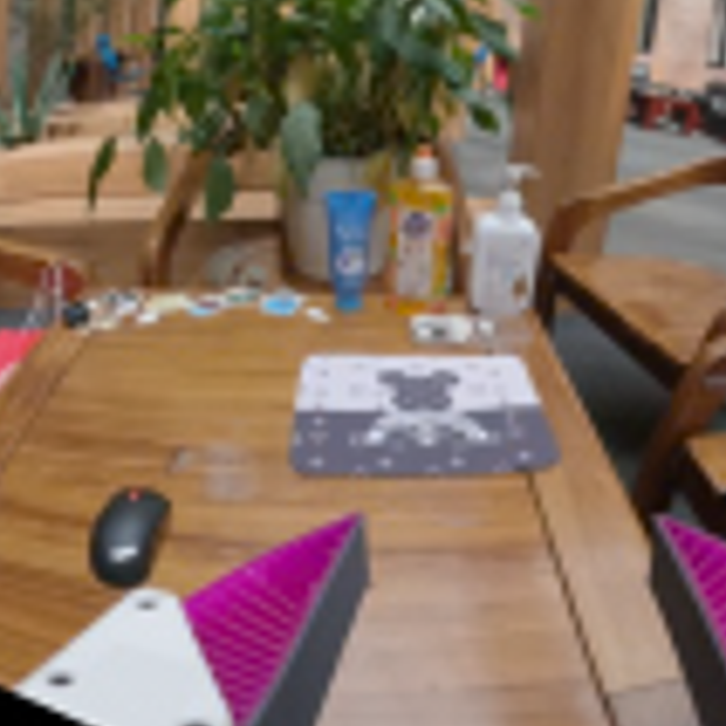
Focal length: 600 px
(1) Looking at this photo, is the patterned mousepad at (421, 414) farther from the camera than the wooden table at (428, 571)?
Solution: Yes.
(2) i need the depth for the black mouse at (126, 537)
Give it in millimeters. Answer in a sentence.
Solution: Seen from the camera, the black mouse at (126, 537) lies at a depth of 429 millimeters.
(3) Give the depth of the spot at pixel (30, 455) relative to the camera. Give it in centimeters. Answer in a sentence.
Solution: From the lens, the spot at pixel (30, 455) is about 53 centimeters away.
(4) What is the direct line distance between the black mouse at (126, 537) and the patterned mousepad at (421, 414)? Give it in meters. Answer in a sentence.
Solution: In the real scene, the black mouse at (126, 537) and the patterned mousepad at (421, 414) are separated by 0.32 meters, point to point.
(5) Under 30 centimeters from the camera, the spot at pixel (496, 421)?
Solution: No.
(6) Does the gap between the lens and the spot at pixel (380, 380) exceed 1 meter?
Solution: No.
